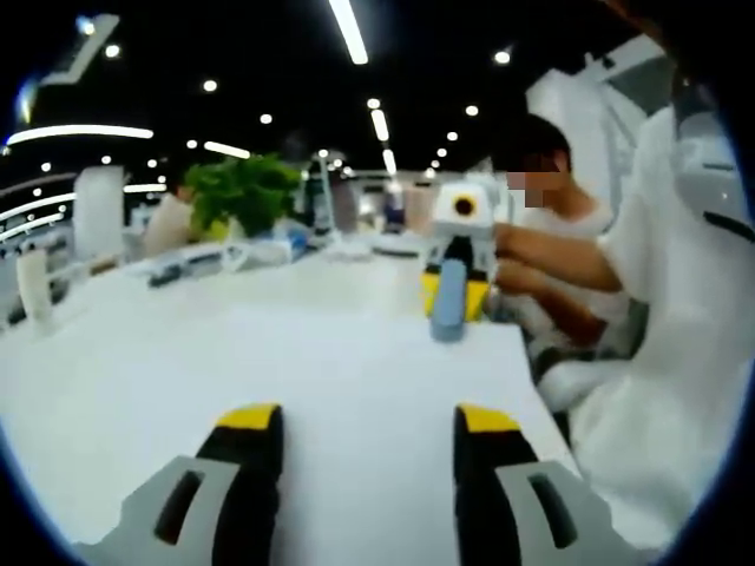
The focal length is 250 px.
Give your best guess for how wide the blue punch is. Give it in centimeters.
2.5 cm
Camera distance of the potted green plant? Give it in centimeters.
44.4 cm
